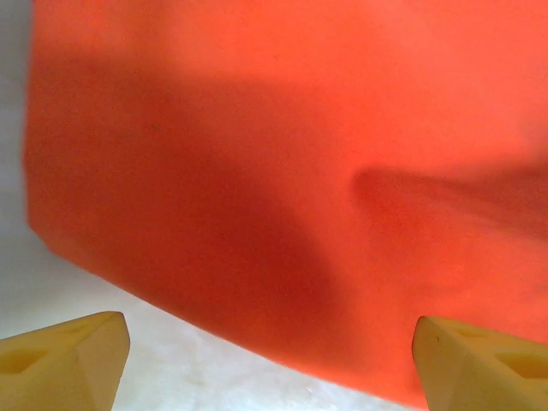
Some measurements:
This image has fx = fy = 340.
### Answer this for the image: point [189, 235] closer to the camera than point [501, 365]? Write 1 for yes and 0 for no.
0

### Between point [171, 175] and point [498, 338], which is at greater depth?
point [171, 175]

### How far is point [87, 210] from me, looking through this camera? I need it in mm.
120

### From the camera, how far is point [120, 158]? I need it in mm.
122

